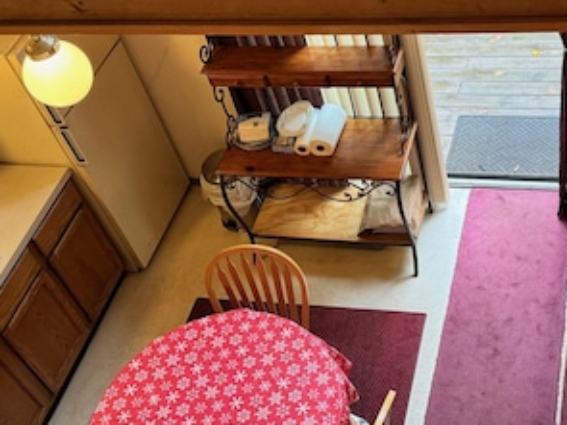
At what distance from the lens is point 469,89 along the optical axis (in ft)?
16.6

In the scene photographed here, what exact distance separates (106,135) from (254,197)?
75 centimetres

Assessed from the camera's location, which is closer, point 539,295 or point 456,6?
point 456,6

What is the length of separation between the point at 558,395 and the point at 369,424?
0.81m

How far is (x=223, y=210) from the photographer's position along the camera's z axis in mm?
4610

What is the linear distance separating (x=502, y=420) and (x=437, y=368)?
1.23 feet

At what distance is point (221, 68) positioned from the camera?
3940 mm

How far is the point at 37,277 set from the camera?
13.1ft

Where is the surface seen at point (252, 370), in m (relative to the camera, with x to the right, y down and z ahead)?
(-0.10, 0.56, 3.22)

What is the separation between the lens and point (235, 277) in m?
3.62

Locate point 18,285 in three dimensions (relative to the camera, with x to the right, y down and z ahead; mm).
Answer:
(-1080, 301, 3859)

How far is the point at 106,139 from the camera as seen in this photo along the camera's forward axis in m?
4.26

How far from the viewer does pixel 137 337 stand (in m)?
4.35

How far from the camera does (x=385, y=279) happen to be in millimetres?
4274

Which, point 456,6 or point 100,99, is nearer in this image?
point 456,6

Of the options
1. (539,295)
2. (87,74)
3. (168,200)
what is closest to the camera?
(87,74)

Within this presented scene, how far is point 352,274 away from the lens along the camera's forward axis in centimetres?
434

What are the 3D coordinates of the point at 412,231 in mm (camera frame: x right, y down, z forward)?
(589, 88, 4105)

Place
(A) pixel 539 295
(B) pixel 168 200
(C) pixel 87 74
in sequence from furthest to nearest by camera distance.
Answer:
(B) pixel 168 200 > (A) pixel 539 295 > (C) pixel 87 74

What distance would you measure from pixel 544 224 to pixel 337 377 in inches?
63.9

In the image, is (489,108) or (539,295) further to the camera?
(489,108)

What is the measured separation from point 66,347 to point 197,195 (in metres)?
1.15

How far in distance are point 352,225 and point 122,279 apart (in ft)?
3.98
